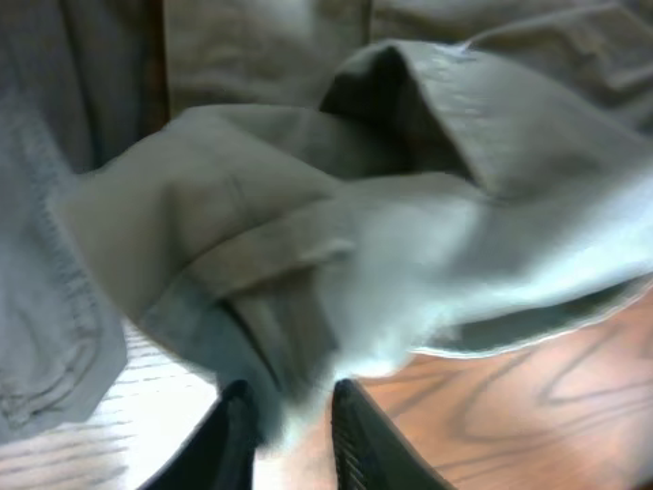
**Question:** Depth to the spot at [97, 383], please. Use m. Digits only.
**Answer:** 0.171

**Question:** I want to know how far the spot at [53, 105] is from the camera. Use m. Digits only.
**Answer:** 0.150

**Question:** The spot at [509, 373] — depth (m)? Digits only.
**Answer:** 0.352

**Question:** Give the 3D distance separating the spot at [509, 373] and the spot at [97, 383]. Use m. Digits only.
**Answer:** 0.298

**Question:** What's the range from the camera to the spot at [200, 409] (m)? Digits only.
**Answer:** 0.236

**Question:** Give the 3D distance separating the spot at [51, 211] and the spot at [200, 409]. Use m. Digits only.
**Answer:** 0.135

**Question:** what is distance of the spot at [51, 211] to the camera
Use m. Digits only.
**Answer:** 0.152

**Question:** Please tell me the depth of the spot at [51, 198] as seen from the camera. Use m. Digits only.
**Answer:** 0.152

